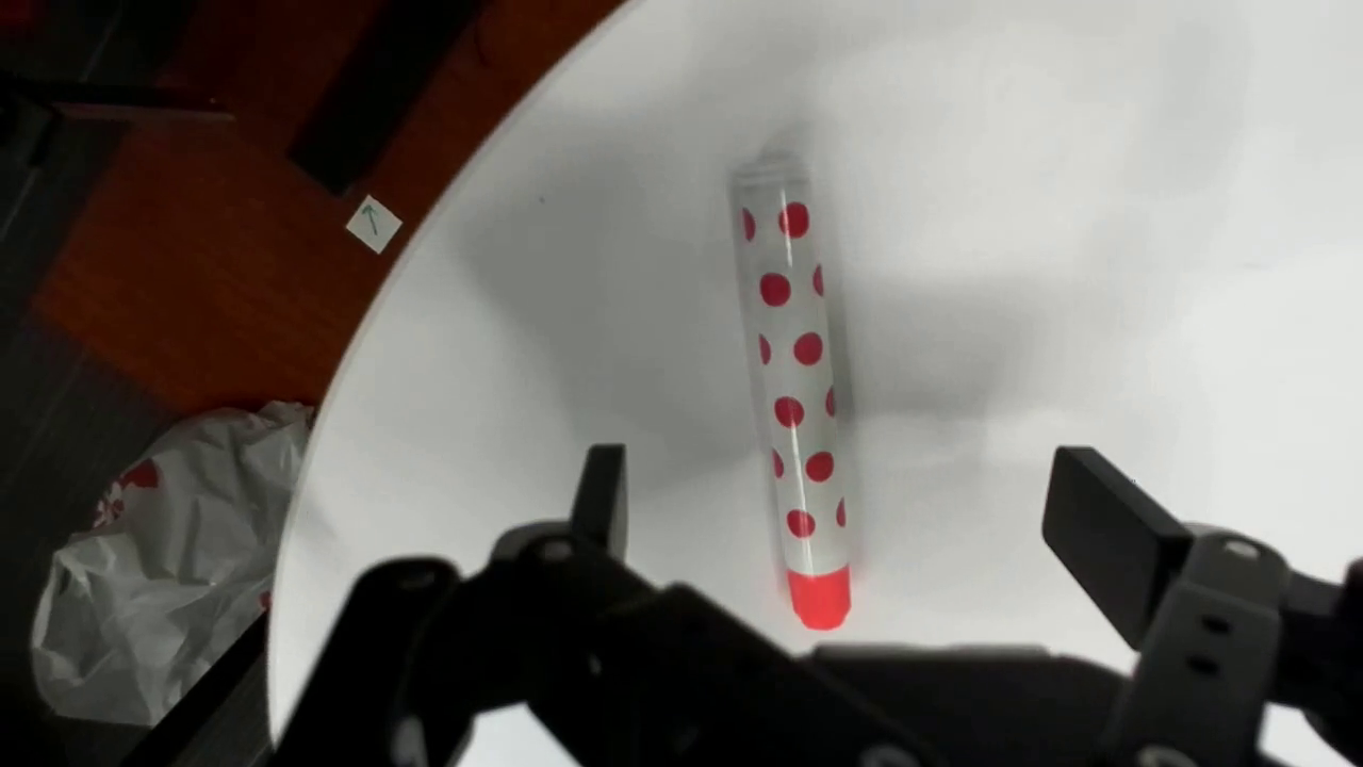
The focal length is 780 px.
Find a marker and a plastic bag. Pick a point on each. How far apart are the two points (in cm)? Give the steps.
Marker: pixel (797, 394), depth ~ 20.2 cm
Plastic bag: pixel (181, 575), depth ~ 83.2 cm
Offset in the image plane ~ 60.1 cm
Depth offset = 83.2 - 20.2 = 63.0 cm
Total distance = sqrt(offset in the image plane**2 + depth offset**2) = sqrt(60.1**2 + 63.0**2) = 87.1 cm
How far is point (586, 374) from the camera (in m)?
0.208
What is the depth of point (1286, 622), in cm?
11.0
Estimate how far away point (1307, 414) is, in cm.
20.5
